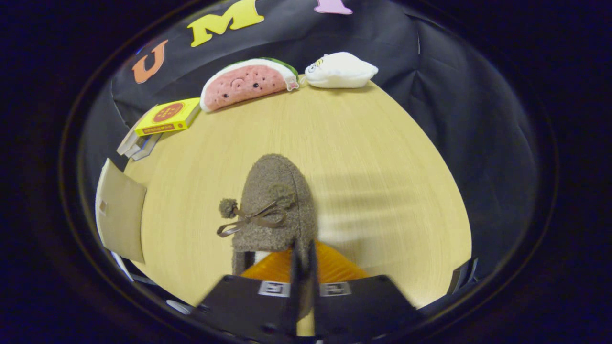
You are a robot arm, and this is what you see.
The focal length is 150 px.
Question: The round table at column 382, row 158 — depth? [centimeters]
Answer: Estimated at 22.1 cm.

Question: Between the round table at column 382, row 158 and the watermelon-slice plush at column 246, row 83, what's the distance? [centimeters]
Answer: Close to 38.5 cm.

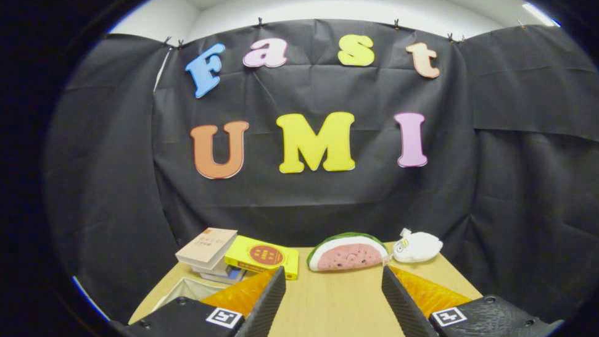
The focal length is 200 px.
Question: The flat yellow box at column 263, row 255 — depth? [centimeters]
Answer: Estimated at 65.5 cm.

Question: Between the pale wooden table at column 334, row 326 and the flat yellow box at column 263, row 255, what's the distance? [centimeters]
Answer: Close to 38.5 cm.

